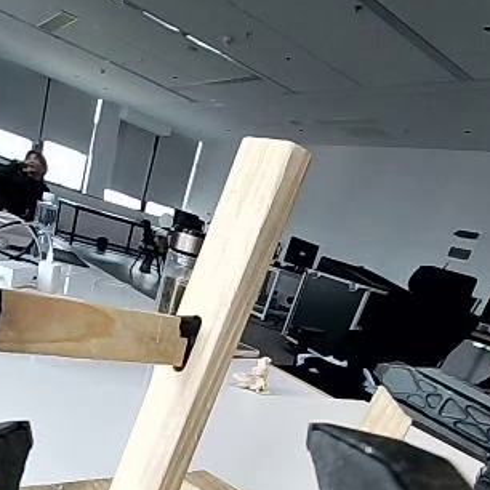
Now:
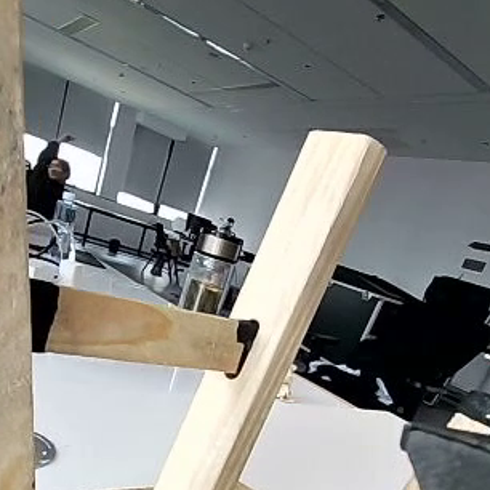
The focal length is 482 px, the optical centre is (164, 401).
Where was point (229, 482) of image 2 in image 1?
[180, 468]
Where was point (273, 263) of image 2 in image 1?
[212, 262]
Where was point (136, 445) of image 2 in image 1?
[109, 439]
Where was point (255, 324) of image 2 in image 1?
[197, 319]
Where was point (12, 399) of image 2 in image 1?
out of view
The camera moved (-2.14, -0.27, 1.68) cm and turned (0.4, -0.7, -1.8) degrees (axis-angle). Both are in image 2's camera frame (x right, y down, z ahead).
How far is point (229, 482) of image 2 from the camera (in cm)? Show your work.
Match in image 1: (180, 468)
Lens distortion: small
Corrected for the turn = (180, 468) rotated by (-0.4, 0.7, 1.8) degrees = (184, 472)
Parallax in x = 184 - 229 = -45 px
Pixels from centre = 184 - 164 = 20 px
Depth = (focal length * move right - pixels from centre * move ahead) / parallax = (482 * (-2.14) - 20 * 1.68) / (-45) = (-1031.48 - 33.6) / (-45) = -1065.08 / (-45) = 23.7 cm
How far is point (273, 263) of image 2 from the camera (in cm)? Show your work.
Match in image 1: (212, 262)
Lens distortion: small
Corrected for the turn = (212, 262) rotated by (-0.4, 0.7, 1.8) degrees = (222, 267)
Parallax in x = 222 - 273 = -51 px
Pixels from centre = 222 - 164 = 58 px
Depth = (focal length * move right - pixels from centre * move ahead) / parallax = (482 * (-2.14) - 58 * 1.68) / (-51) = (-1031.48 - 97.44) / (-51) = -1128.92 / (-51) = 22.1 cm
